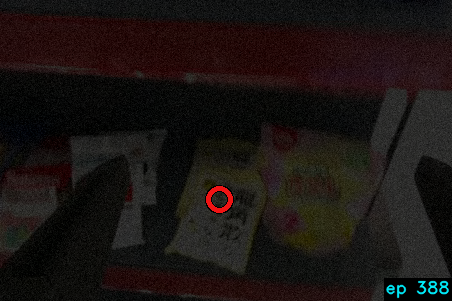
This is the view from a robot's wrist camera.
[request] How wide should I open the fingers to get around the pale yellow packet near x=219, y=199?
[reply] 116 millimetres
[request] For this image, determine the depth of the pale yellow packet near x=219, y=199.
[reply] 654 millimetres
